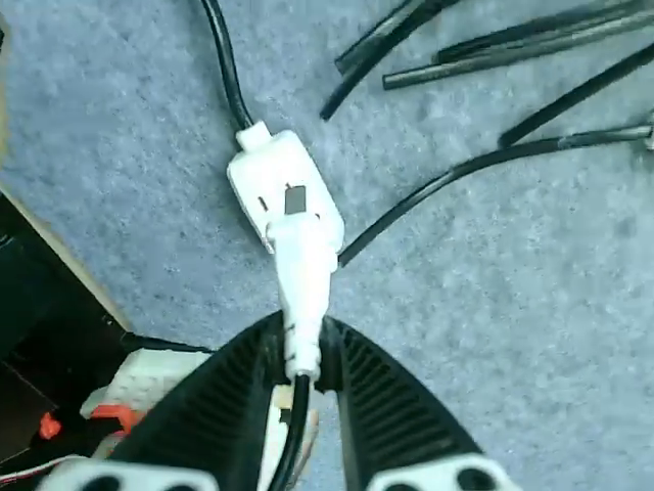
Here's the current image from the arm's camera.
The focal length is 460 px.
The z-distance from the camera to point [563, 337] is 22.2 centimeters.
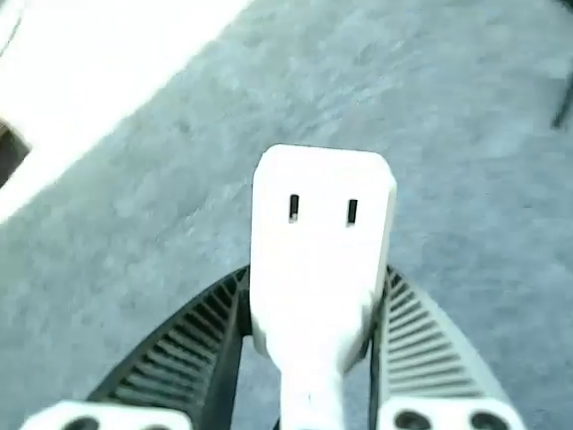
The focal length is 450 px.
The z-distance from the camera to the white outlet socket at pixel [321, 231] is 10.6 centimeters.
